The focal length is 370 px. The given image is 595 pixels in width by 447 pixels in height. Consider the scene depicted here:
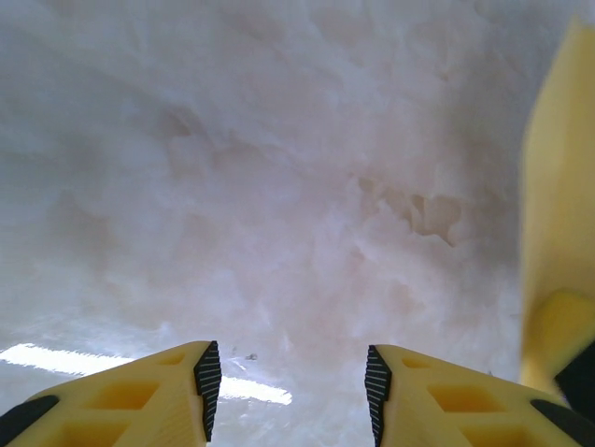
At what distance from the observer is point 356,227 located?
0.626ft

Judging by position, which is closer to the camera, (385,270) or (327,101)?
(327,101)

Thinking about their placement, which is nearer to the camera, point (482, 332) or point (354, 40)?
point (354, 40)

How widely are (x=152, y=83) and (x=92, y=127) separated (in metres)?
0.03

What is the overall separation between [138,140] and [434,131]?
0.15 metres

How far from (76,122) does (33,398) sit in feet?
0.34

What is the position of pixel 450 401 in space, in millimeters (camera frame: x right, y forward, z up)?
(30, 73, -35)

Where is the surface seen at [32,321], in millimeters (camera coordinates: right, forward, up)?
(-100, 135, -37)

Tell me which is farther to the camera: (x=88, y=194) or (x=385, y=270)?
(x=385, y=270)

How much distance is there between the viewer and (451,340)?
0.764ft

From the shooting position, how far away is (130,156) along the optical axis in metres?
0.14

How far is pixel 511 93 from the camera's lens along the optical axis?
22.6 cm

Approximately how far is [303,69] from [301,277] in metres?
0.10

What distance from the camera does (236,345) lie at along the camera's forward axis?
0.17 m

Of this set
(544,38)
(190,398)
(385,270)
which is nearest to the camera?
(190,398)

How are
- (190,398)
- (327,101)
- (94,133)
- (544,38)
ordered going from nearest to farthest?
(190,398)
(94,133)
(327,101)
(544,38)

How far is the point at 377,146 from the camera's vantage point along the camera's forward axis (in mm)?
190

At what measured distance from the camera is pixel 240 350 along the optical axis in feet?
0.57

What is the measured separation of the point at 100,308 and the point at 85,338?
13mm

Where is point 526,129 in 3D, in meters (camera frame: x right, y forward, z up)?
(0.146, 0.236, 0.060)

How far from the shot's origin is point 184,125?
5.87 inches

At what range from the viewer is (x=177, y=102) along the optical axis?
0.15 m

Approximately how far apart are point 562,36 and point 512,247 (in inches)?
5.46
